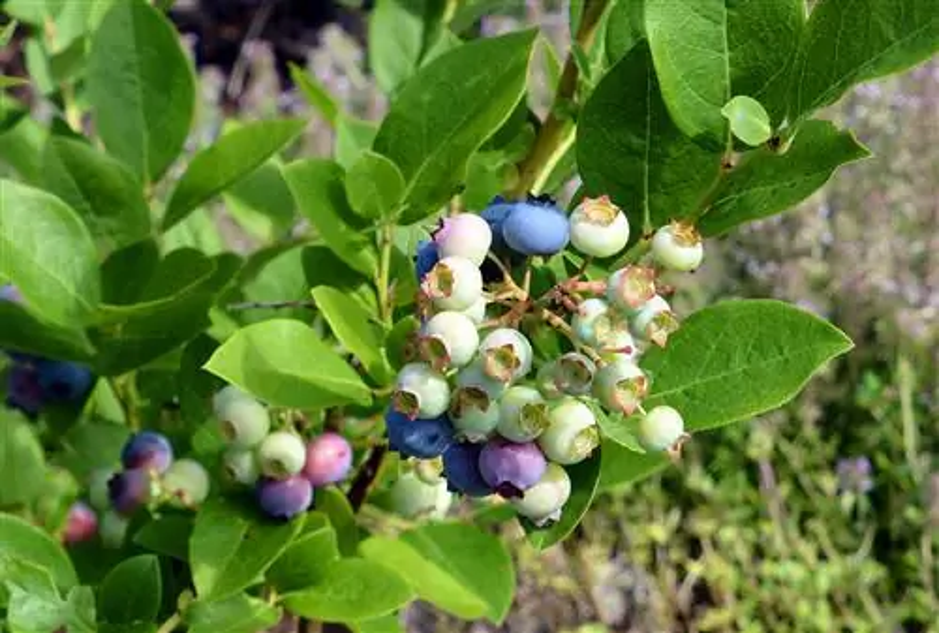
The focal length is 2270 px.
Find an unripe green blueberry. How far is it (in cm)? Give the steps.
Position in the image: (545, 496)
Edges: (528, 517), (566, 472)
Size in the image = √((566 − 528)² + (517 − 472)²) = 59 px
Physical size ≈ 1.2 cm
Distance = focal length × physical size / size in the image = 2270 × 1.2 / 59 = 46.2 cm
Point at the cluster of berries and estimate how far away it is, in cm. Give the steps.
Position in the image: (498, 367)
Edges: (427, 506), (622, 213)
Size in the image = √((622 − 427)² + (506 − 213)²) = 352 px
Physical size ≈ 6.9 cm
Distance = focal length × physical size / size in the image = 2270 × 6.9 / 352 = 44.5 cm
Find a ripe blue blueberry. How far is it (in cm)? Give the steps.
Position in the image: (417, 434)
Edges: (387, 429), (451, 440)
Size in the image = √((451 − 387)² + (440 − 429)²) = 65 px
Physical size ≈ 1.3 cm
Distance = focal length × physical size / size in the image = 2270 × 1.3 / 65 = 45.4 cm
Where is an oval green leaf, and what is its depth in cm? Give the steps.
Position in the image: (288, 367)
Edges: (218, 348), (370, 393)
Size in the image = √((370 − 218)² + (393 − 348)²) = 159 px
Physical size ≈ 3.4 cm
Distance = focal length × physical size / size in the image = 2270 × 3.4 / 159 = 48.5 cm
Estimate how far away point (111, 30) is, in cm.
58.3
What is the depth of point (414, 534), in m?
0.605
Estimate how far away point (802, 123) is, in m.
0.458
